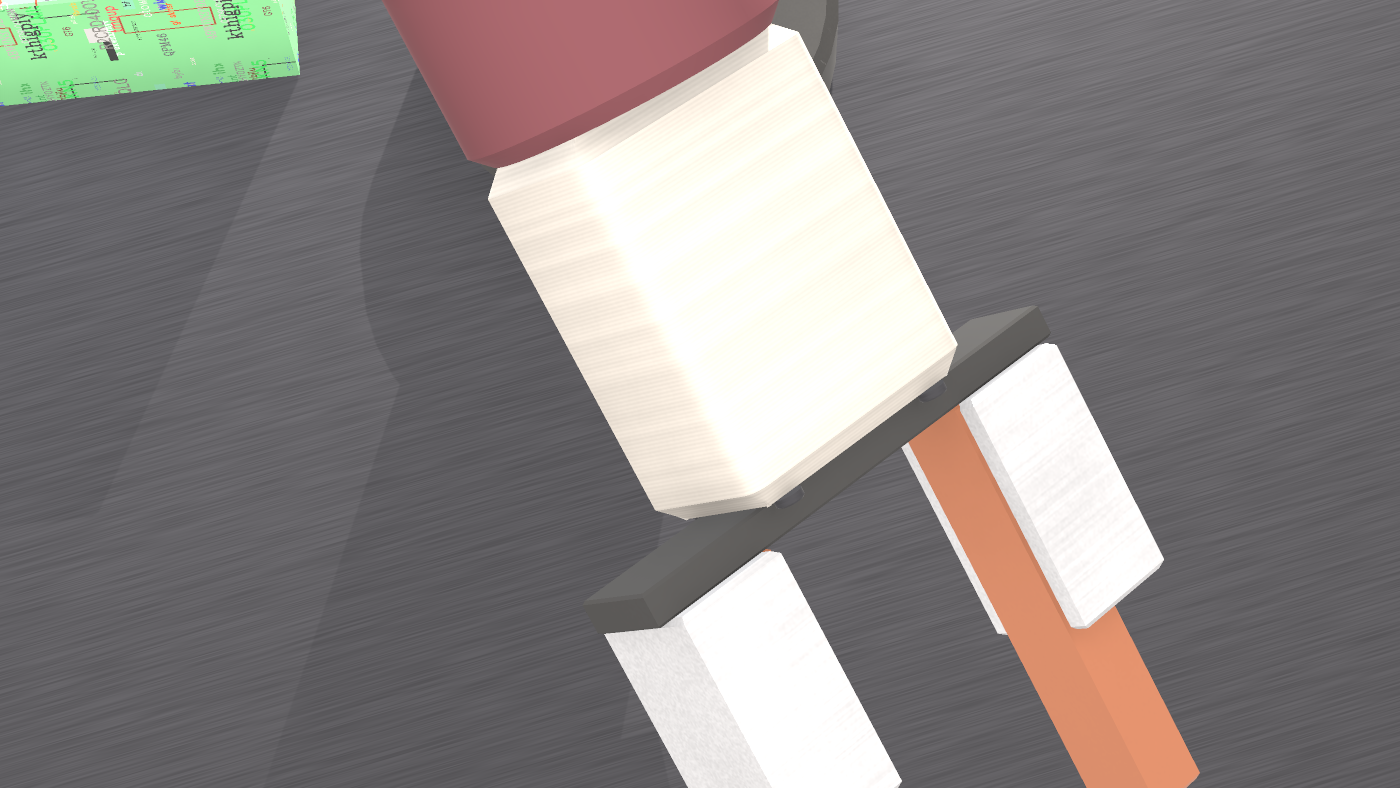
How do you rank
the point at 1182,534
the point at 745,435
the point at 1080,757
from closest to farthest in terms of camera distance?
the point at 745,435
the point at 1080,757
the point at 1182,534

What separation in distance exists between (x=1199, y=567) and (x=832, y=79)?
201mm

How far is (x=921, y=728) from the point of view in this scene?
0.88 meters

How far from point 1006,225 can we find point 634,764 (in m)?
0.21

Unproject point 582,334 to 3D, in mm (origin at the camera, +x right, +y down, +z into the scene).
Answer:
(-18, -9, 457)

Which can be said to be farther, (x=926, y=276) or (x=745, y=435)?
(x=926, y=276)

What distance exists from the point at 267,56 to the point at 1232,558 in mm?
347

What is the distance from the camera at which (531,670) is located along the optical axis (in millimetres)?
892

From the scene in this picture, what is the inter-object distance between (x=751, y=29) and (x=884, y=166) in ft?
1.69

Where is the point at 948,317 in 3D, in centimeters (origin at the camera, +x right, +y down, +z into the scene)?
(7.9, -2.4, 93.3)

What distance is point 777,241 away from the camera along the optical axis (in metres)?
0.45

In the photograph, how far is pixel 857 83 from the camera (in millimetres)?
965

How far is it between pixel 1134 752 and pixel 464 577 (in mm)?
437

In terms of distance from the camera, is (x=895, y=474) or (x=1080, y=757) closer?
(x=1080, y=757)

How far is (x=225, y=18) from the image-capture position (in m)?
0.93

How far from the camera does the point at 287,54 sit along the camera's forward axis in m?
0.95

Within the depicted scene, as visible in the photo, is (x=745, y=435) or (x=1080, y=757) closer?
(x=745, y=435)

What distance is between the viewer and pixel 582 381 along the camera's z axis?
0.93 m

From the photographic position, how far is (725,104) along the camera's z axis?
451 millimetres

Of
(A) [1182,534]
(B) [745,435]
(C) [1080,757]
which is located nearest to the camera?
(B) [745,435]

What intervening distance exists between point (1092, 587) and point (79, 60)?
0.55 m

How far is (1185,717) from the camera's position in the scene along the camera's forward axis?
0.88 metres

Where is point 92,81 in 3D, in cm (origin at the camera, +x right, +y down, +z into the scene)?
(-19.7, -10.2, 95.7)
